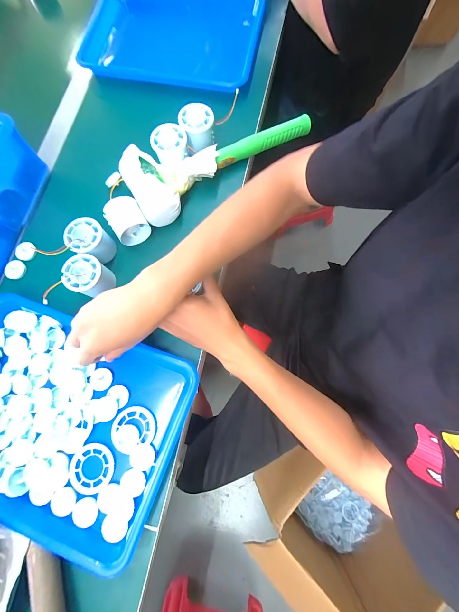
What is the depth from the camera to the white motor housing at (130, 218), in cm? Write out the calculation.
Edge pixels: (112, 198), (139, 244)
Actual span parallel to the image plane ≈ 8.4 cm
Span in pixels = √((139 − 112)² + (244 − 198)²) = 53 px
Focal length ≈ 240 px
Depth = focal length × actual span ÷ span in pixels = 240 × 8.4 ÷ 53 = 38.0 cm
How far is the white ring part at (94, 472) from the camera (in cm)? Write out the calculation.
Edge pixels: (91, 442), (91, 495)
Actual span parallel to the image plane ≈ 6.9 cm
Span in pixels = 495 − 442 = 53 px
Depth = focal length × actual span ÷ span in pixels = 240 × 6.9 ÷ 53 = 31.2 cm
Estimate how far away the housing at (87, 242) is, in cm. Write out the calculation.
Edge pixels: (64, 230), (116, 251)
Actual span parallel to the image plane ≈ 8.7 cm
Span in pixels = √((116 − 64)² + (251 − 230)²) = 56 px
Depth = focal length × actual span ÷ span in pixels = 240 × 8.7 ÷ 56 = 37.3 cm
